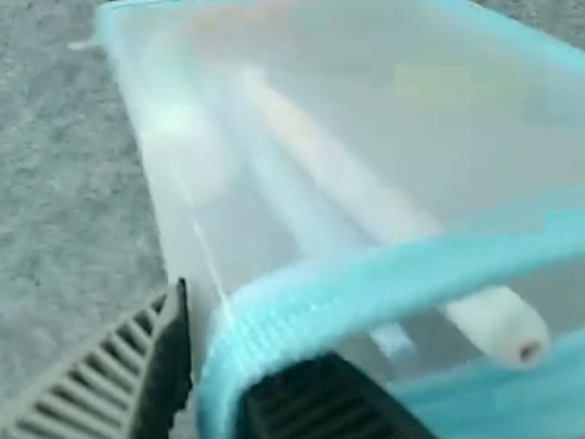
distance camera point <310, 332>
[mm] roughly 102 mm
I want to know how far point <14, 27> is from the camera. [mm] roughly 252 mm
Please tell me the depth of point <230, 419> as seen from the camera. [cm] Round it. roughly 10 cm
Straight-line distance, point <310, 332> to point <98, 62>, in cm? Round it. roughly 18 cm
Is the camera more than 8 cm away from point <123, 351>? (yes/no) yes
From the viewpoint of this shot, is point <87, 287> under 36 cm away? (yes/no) yes
